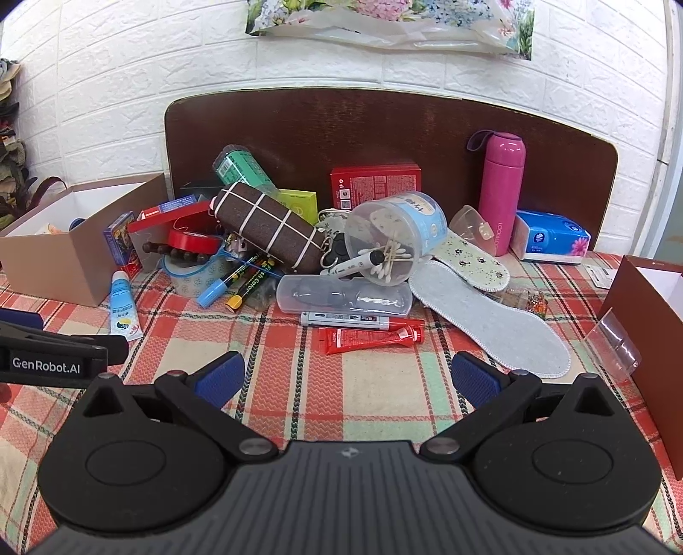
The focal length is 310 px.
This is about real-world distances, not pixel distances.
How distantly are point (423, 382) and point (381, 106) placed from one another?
0.40 meters

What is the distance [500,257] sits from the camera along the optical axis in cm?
49.3

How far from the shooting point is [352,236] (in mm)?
357

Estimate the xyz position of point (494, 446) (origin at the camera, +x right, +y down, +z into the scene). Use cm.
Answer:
(2.9, 3.4, 5.2)

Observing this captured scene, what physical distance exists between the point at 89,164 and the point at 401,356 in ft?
2.36

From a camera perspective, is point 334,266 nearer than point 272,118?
Yes

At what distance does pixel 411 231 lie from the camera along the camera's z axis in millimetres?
306

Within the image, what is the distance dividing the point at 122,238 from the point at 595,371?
2.181ft

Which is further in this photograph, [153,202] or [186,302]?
[153,202]

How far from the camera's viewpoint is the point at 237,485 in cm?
4.4

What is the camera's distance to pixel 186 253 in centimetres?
36.2

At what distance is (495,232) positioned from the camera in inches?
18.71

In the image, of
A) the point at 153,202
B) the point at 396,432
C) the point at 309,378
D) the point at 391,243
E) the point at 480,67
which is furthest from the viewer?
the point at 153,202

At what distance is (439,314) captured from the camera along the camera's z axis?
1.267ft

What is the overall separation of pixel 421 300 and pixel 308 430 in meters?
0.20

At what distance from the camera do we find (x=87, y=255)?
330mm

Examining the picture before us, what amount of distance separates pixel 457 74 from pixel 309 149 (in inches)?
11.16

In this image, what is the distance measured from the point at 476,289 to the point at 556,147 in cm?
33.9

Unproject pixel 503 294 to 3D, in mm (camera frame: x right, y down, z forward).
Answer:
(196, 23, 374)

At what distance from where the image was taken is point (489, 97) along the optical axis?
45.1 cm

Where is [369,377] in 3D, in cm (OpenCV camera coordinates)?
(1.9, 9.9, 30.2)

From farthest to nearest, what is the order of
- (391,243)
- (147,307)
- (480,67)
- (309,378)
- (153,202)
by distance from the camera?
(153,202), (480,67), (147,307), (391,243), (309,378)

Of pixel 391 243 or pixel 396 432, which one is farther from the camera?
pixel 391 243
